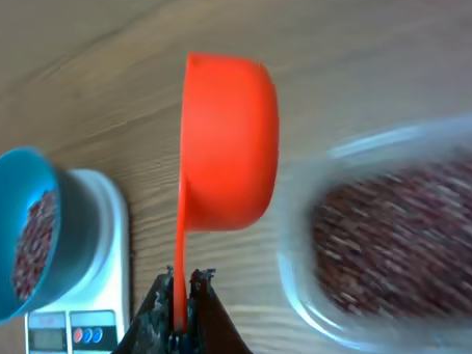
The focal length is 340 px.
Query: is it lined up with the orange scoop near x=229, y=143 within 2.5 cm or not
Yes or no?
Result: No.
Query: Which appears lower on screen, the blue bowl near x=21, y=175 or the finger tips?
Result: The finger tips.
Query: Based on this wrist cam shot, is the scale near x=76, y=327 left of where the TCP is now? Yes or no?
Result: Yes.
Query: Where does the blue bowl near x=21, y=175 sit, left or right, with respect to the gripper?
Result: left
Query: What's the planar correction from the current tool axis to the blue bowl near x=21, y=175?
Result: Left: 19.5 cm, down: 9.4 cm.
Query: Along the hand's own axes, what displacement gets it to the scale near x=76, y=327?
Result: Left: 12.2 cm, down: 22.9 cm, forward: 18.1 cm.
